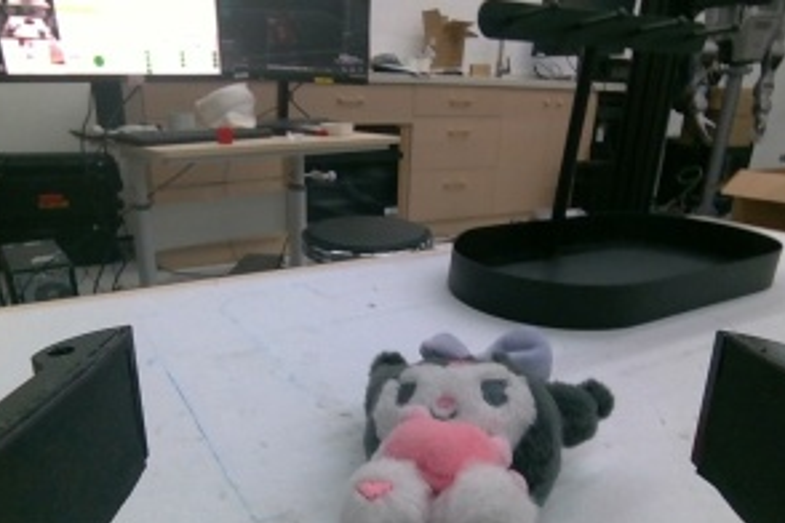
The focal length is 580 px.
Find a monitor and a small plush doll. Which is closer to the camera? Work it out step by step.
Monitor: pixel (295, 41), depth ≈ 183.8 cm
Small plush doll: pixel (465, 481), depth ≈ 13.1 cm
Comparison: 13.1 < 183.8
Closer: small plush doll
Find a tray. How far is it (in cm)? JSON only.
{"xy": [599, 289], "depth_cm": 34.5}
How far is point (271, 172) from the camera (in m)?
2.521
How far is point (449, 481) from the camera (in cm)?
13.6
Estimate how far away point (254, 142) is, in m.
1.491
